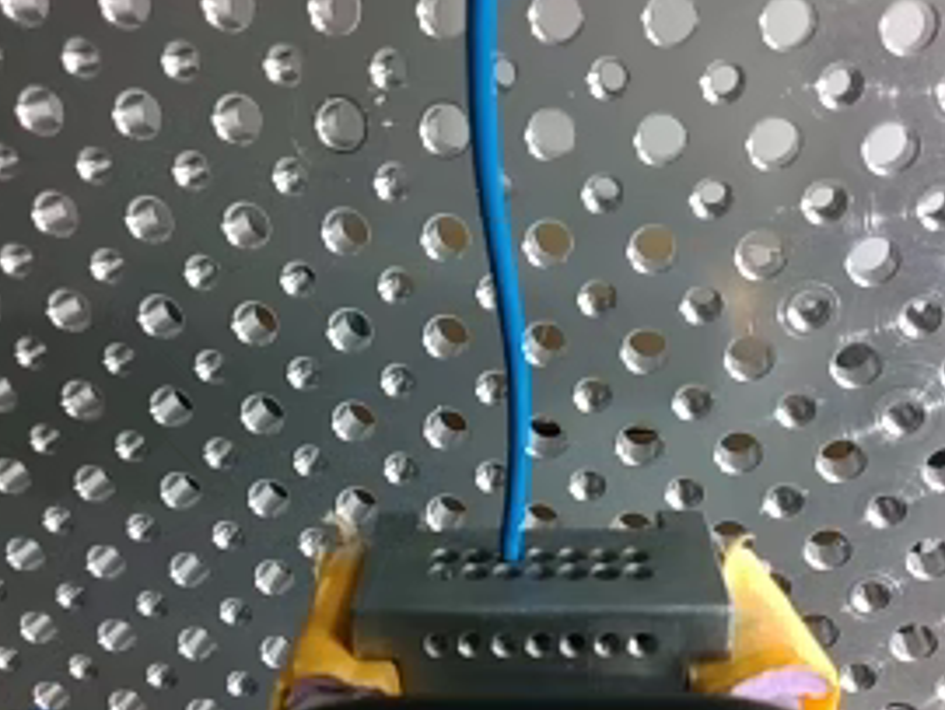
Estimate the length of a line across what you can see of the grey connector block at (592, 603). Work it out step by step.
Real span ≈ 4.0 cm
Opposite edges: (355, 607), (729, 602)
Apparent span = √((729 − 355)² + (607 − 602)²) = 374 px
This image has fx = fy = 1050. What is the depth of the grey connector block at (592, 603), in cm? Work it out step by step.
Distance = focal length × real span ÷ apparent span = 1050 × 4.0 ÷ 374 = 11.2 cm
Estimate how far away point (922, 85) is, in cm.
18.3
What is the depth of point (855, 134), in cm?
18.7
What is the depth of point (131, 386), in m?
0.227
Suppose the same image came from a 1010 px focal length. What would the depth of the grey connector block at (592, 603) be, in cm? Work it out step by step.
Distance = focal length × real span ÷ apparent span = 1010 × 4.0 ÷ 374 = 10.8 cm
